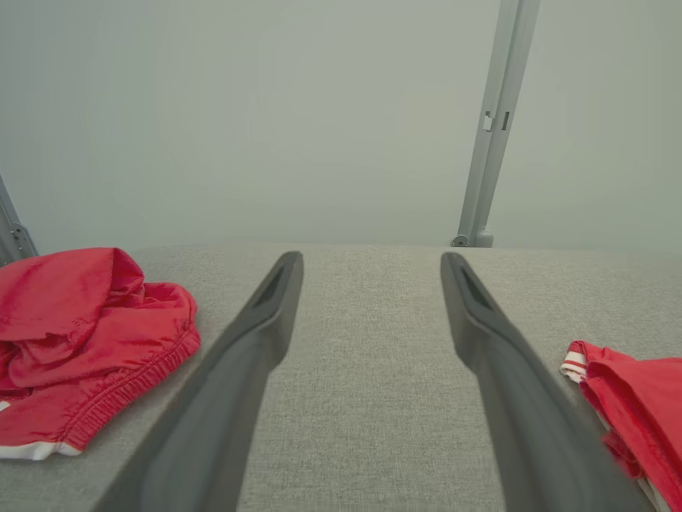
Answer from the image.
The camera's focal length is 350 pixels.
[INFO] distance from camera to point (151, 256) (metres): 0.437
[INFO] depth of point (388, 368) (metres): 0.271
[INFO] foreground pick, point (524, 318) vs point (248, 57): point (524, 318)
